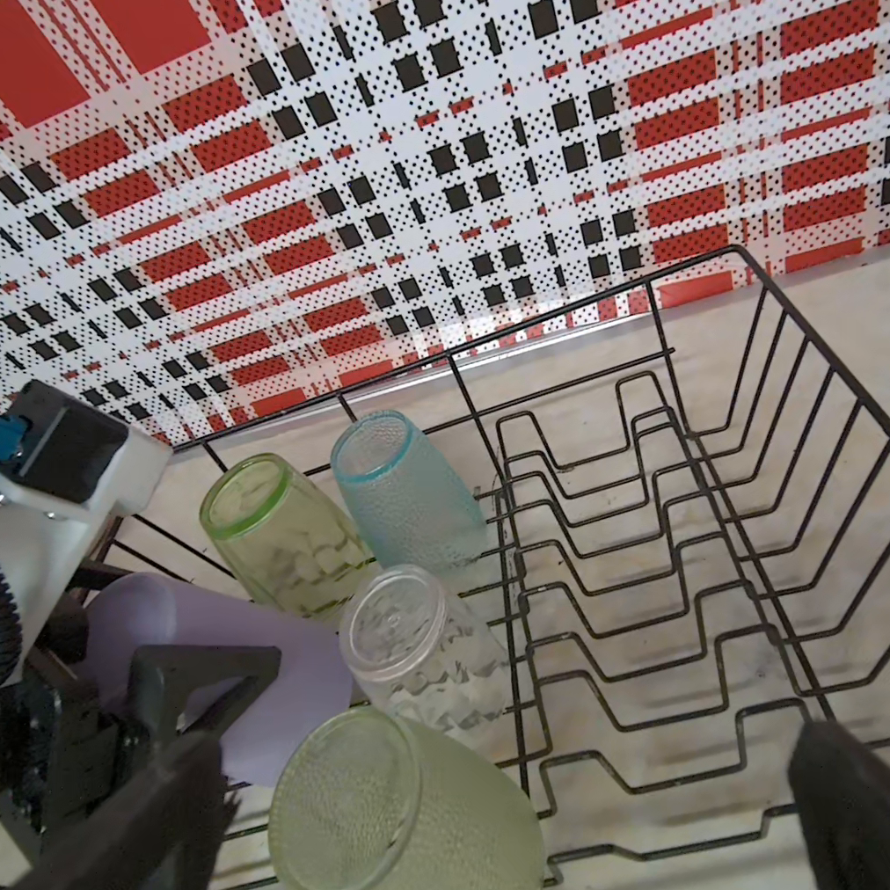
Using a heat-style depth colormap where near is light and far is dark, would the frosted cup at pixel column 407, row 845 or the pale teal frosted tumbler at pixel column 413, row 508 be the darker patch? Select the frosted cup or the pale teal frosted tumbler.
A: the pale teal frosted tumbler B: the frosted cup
A
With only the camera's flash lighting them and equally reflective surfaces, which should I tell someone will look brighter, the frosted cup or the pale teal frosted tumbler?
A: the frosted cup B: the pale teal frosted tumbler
A
